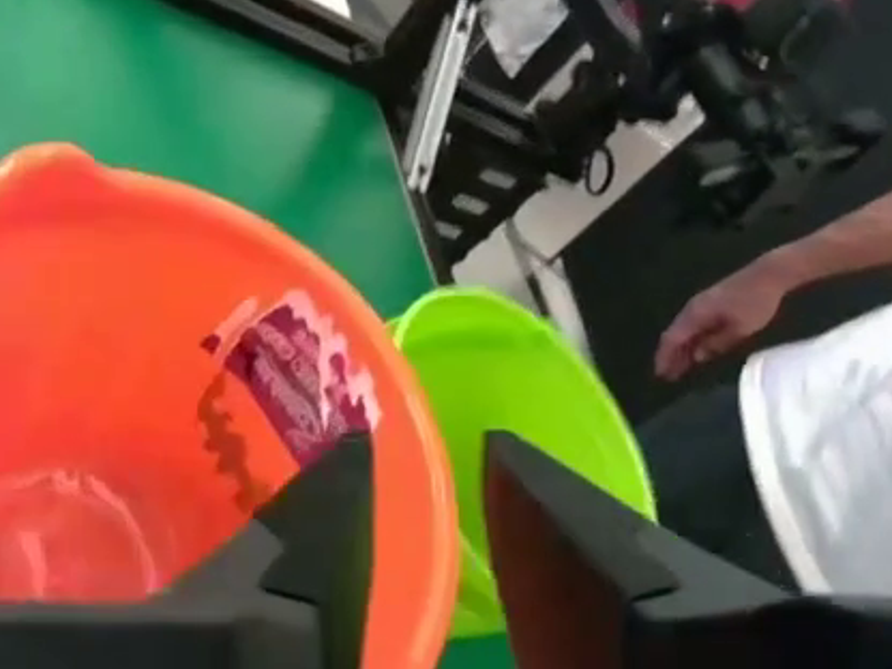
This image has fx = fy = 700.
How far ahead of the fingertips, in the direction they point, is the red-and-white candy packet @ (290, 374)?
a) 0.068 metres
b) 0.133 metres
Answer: b
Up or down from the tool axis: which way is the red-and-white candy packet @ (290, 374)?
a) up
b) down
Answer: b
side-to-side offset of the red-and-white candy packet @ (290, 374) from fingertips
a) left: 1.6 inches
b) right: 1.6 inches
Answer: a
